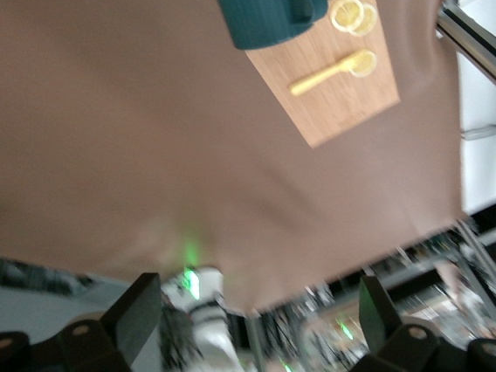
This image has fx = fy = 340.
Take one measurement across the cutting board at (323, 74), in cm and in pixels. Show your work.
Real size ≈ 23.8 cm
Edges: (281, 104), (383, 34)
Size in pixels = √((383 − 281)² + (104 − 34)²) = 124 px
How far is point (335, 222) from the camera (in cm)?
124.5
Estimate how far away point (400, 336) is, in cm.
10.4
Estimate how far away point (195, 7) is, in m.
0.52
